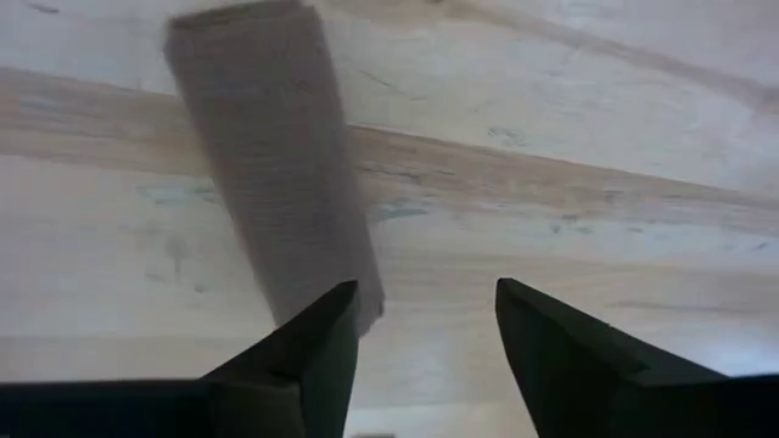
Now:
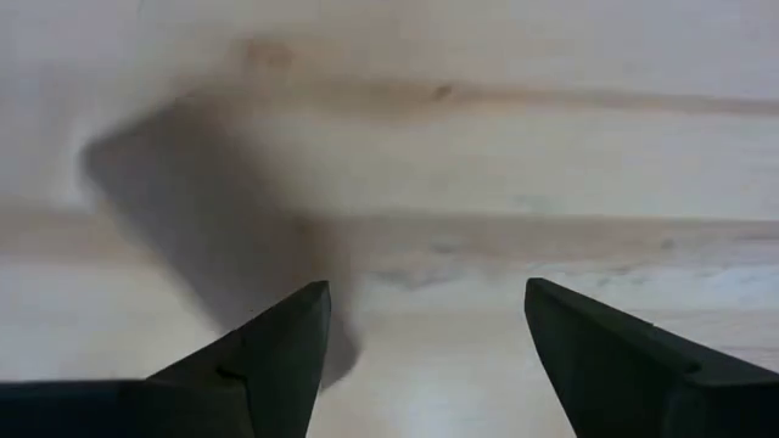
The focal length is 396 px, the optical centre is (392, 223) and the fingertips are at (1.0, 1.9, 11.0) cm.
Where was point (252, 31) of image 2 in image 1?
out of view
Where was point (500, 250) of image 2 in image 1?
[472, 184]
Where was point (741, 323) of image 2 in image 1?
[661, 278]
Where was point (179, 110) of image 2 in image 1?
out of view
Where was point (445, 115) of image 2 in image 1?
[438, 23]
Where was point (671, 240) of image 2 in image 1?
[613, 193]
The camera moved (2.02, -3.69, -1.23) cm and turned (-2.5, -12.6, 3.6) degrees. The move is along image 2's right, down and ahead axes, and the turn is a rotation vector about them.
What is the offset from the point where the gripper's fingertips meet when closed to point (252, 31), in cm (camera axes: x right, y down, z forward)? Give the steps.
In image 1: out of view, so can't triangulate
Depth by eye ≈ 11.9 cm
Right of the camera = (x - centre x) · depth / focal length = (252 - 392) · 11.9 / 396 = -4.2 cm
Down from the camera = (y - centre y) · depth / focal length = (31 - 223) · 11.9 / 396 = -5.8 cm
From the fingertips = (right, down, depth) - fingertips = (-4.2, -5.8, 11.9) - (1.0, 1.9, 11.0) = (-5.2, -7.7, 0.9) cm
Would the fingertips close on that exact spot? no
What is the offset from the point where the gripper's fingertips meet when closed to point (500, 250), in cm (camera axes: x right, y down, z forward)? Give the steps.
In image 1: (472, 184)
Lens distortion: small
With the camera's turn undone = (472, 184) rotated by (2.5, 12.6, -3.6) degrees = (566, 155)
Disparity in y = 155 - 250 = -95 px
Pixels from centre = 155 - 223 = -68 px
Depth = (focal length · move down - pixels from centre · move ahead) / disparity = (396 · (-3.69) - (-68) · (-1.23)) / (-95) = (-1461.24 - 83.64) / (-95) = -1544.88 / (-95) = 16.3 cm
Right of the camera = (x - centre x) · depth / focal length = (500 - 392) · 16.3 / 396 = 4.4 cm
Down from the camera = (y - centre y) · depth / focal length = (250 - 223) · 16.3 / 396 = 1.1 cm
From the fingertips = (right, down, depth) - fingertips = (4.4, 1.1, 16.3) - (1.0, 1.9, 11.0) = (3.4, -0.8, 5.3) cm
Would the fingertips close on that exact spot? no
